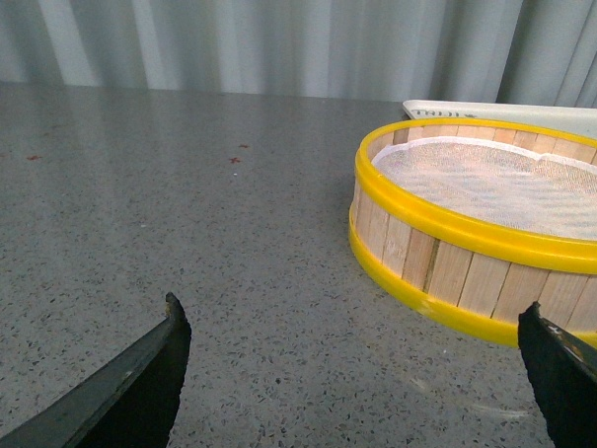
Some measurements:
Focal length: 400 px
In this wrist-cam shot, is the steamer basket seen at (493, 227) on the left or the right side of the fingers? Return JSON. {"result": "right"}
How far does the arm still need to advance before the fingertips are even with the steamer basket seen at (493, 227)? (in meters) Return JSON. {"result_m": 0.087}
